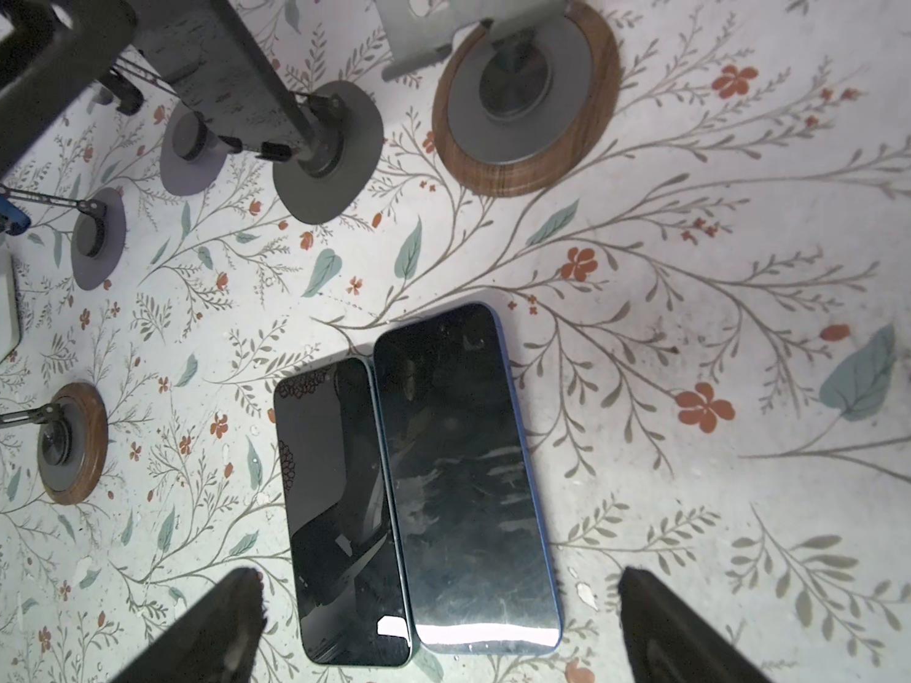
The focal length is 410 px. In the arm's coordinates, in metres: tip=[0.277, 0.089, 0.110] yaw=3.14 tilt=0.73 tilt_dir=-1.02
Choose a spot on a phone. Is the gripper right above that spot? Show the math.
Phone: pixel (480, 585)
Going straight down, the gripper lands at: (536, 516)
Error right in the picture ≈ -0.027 m
Error up in the picture ≈ -0.031 m
Picture right, in the arm's axes = (cos(yaw), sin(yaw)) = (cos(3.14), sin(3.14)) = (-1.000, 0.002)
Picture up, in the arm's axes = (-sin(yaw), cos(yaw)) = (-0.002, -1.000)
Move = error right × picture right + error up × picture up = -0.027 × (-1.000, 0.002) + (-0.031) × (-0.002, -1.000) = (0.027, 0.031) m
Target = tip + move = (0.277, 0.089) + (0.027, 0.031) = (0.304, 0.120) m
Distance to move = √(0.027² + 0.031²) = 0.041 m
Lined up (within 0.02 m)? 0.041 ≥ 0.02, so no
